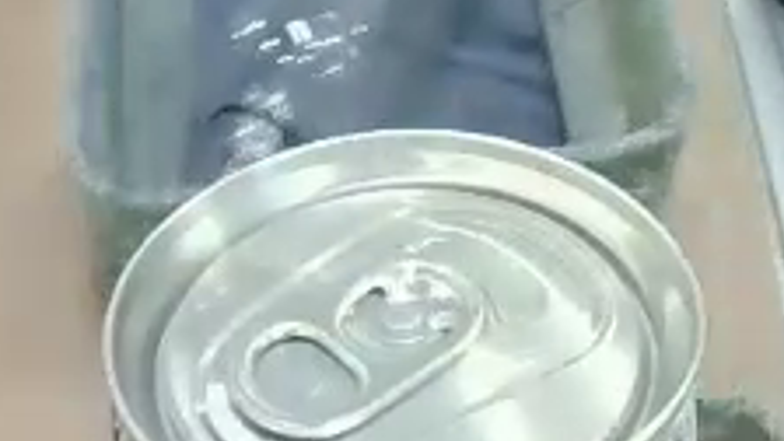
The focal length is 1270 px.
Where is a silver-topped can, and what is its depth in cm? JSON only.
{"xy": [407, 393], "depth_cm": 11.0}
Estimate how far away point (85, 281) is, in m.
0.499
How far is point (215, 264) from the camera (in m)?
0.124
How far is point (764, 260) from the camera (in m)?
0.512
